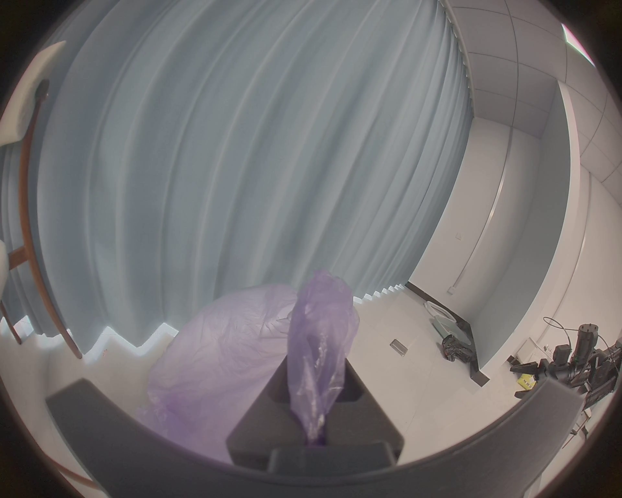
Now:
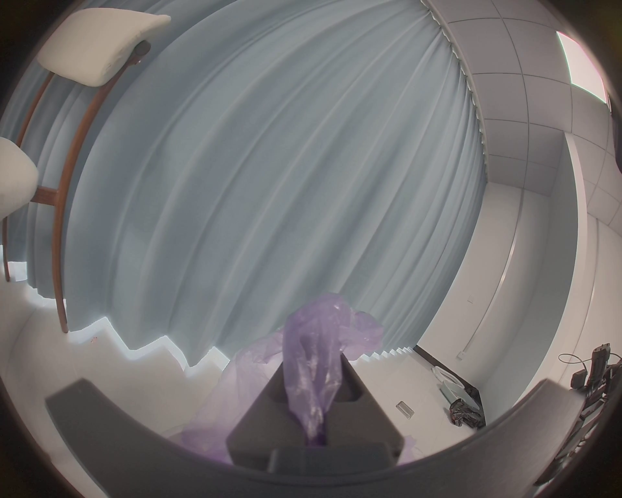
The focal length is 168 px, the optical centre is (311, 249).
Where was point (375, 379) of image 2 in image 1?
[368, 319]
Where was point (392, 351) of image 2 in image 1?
[384, 290]
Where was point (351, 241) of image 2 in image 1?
[321, 191]
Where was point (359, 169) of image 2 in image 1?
[316, 112]
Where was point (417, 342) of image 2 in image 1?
[408, 279]
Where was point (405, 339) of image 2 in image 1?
[396, 277]
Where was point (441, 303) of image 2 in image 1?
[429, 240]
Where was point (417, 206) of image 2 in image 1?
[394, 144]
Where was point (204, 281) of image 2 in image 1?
[179, 265]
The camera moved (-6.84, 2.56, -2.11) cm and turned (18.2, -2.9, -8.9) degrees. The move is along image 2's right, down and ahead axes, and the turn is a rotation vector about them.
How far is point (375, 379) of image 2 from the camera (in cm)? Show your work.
Same point in image 1: (368, 319)
Lens distortion: too large to triangulate
Estimated depth ~ 87.9 cm
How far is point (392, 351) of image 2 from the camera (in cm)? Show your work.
Same point in image 1: (384, 290)
Lens distortion: too large to triangulate
Estimated depth ~ 137.0 cm
